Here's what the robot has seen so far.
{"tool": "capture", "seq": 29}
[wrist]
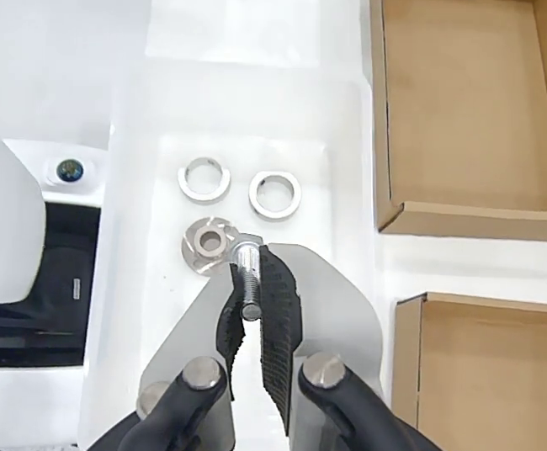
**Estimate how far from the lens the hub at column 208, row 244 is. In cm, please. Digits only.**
37.0

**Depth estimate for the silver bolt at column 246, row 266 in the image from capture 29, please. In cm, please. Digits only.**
13.0

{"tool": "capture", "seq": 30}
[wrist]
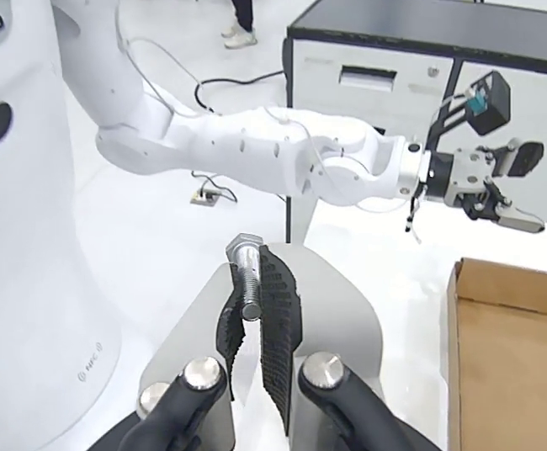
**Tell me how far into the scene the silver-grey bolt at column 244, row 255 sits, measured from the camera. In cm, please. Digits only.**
13.2

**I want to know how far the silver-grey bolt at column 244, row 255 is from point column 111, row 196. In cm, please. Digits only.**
193.7

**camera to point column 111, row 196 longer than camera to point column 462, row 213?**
yes

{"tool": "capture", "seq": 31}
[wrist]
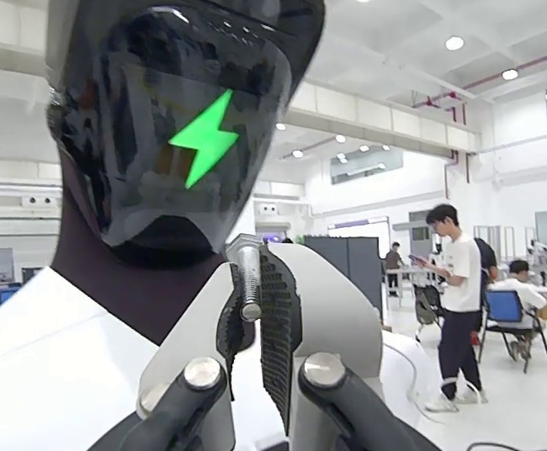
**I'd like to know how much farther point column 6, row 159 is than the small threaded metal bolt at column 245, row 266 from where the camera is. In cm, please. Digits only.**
558.9

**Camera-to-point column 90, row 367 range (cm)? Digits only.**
23.2

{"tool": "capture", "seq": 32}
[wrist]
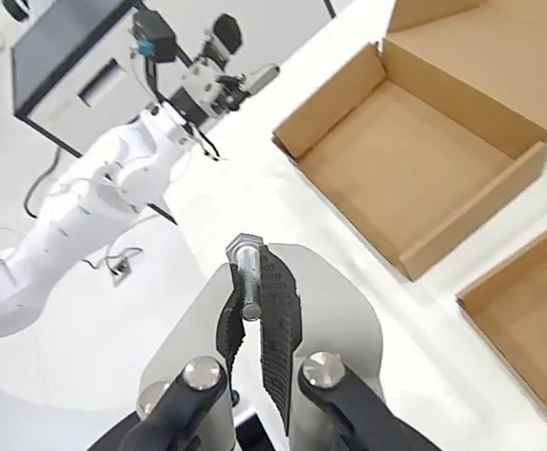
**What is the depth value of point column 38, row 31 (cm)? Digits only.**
100.4

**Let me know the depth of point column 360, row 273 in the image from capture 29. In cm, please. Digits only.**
37.3

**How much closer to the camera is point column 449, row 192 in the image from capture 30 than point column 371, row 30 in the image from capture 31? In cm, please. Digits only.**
496.8

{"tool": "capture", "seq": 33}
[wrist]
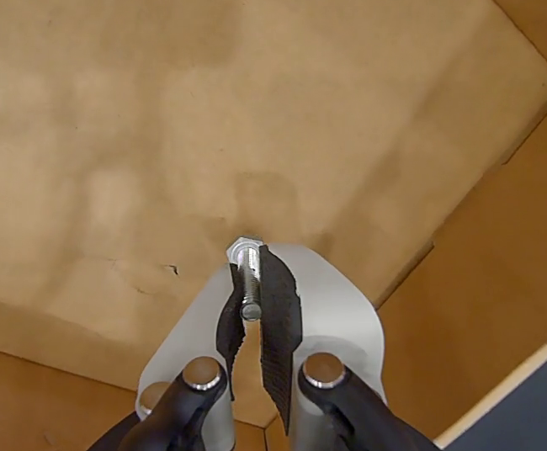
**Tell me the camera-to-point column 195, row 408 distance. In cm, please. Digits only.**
7.8

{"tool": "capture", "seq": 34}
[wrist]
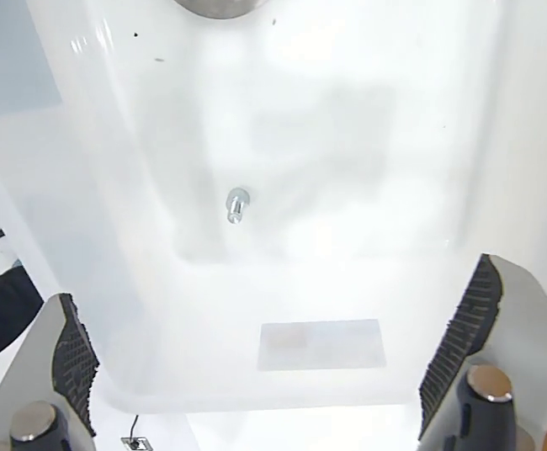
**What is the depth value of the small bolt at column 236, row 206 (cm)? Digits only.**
22.2

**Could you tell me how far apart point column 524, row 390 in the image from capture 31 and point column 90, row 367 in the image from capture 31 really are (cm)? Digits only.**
374.8

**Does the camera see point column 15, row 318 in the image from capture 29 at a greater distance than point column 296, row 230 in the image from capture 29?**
yes

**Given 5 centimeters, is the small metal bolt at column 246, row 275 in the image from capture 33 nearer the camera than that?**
no

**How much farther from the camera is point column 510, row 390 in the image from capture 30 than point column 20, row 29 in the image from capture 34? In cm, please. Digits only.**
30.0

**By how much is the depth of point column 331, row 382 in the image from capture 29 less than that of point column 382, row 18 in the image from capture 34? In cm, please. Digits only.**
10.1

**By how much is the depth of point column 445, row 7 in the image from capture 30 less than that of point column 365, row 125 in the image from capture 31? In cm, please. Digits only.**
555.7

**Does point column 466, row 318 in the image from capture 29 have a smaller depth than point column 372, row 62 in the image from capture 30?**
yes

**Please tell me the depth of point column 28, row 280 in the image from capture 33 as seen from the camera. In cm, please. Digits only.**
14.9

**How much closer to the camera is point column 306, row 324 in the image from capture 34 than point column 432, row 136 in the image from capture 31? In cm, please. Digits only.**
679.9

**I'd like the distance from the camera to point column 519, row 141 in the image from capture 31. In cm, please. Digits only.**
658.0

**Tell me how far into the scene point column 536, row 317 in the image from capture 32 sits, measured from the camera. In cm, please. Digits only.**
42.1

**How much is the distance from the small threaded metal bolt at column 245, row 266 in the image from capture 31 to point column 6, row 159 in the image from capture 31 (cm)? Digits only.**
677.5

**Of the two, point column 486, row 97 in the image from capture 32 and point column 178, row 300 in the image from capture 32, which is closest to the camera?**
point column 486, row 97 in the image from capture 32

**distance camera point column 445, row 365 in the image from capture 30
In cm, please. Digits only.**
51.6

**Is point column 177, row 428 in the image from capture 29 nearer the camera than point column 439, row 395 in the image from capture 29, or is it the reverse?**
point column 177, row 428 in the image from capture 29

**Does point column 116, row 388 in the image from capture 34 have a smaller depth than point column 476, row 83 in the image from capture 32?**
yes

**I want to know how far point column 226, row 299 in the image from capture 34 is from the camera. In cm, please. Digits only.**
27.2

